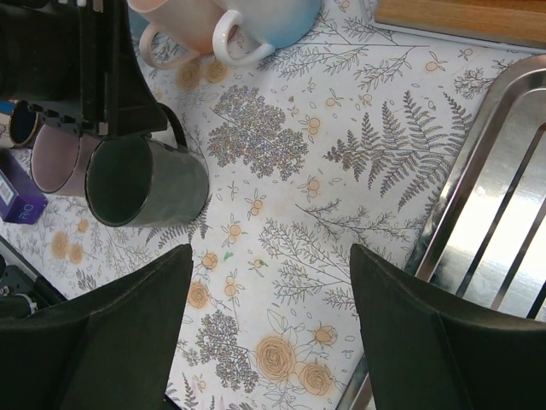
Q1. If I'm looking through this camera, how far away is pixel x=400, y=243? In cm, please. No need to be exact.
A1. approximately 27 centimeters

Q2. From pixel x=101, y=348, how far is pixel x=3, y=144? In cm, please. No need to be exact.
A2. approximately 59 centimeters

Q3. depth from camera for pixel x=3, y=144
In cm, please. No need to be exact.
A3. approximately 51 centimeters

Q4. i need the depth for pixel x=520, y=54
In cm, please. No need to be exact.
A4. approximately 25 centimeters

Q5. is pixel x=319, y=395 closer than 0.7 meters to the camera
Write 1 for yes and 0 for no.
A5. 1

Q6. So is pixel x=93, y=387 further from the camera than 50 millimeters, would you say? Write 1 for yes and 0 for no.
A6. 1

